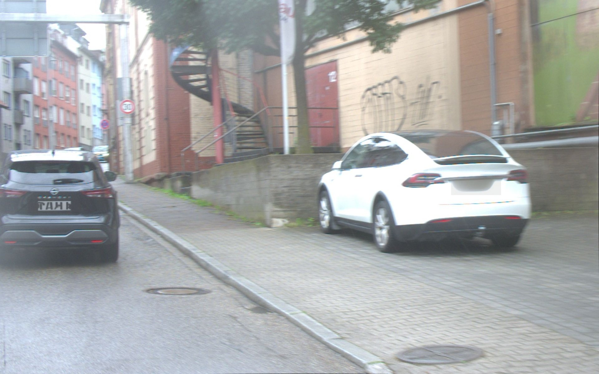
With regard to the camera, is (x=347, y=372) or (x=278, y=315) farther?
(x=278, y=315)

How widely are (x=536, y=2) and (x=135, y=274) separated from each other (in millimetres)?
12612

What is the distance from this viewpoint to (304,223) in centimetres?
1907

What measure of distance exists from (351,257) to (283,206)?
3.87 metres

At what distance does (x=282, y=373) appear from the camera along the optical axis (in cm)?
824

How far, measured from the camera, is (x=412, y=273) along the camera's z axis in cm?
1349

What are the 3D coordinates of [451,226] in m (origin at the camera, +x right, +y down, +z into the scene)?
(2.00, 0.56, 13.89)

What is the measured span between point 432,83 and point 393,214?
12935 mm

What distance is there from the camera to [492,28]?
24.5m

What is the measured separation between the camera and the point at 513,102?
24.0 meters

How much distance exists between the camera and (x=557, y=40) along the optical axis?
75.2 ft

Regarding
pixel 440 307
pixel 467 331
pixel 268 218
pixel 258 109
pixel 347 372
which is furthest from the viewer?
pixel 258 109

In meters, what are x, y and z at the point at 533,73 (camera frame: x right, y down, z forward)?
(5.18, -2.40, 23.42)

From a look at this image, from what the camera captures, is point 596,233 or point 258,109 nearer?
point 596,233

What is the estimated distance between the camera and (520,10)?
23706 millimetres

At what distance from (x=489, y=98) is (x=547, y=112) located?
188 cm

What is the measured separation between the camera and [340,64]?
3166 cm

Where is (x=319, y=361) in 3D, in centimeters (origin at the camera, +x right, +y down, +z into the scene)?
(18, 144, 872)

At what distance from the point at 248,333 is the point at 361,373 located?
7.11 feet

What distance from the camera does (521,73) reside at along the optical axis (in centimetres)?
2375

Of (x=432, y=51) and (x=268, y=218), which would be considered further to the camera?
(x=432, y=51)

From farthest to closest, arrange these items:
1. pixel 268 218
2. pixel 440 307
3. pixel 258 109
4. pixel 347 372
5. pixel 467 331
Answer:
pixel 258 109 > pixel 268 218 > pixel 440 307 > pixel 467 331 > pixel 347 372

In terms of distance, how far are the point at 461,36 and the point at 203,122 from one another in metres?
13.0
